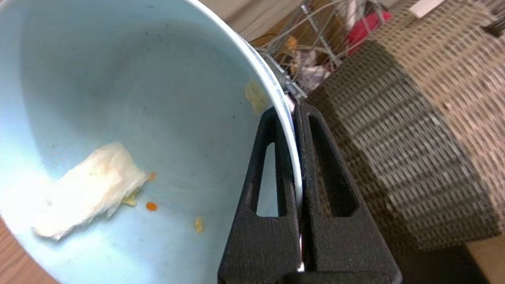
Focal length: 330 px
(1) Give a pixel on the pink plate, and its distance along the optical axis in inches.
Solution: not in frame
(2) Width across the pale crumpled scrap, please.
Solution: around 0.9 inches
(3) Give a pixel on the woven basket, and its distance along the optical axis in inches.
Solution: (435,126), 17.8 inches
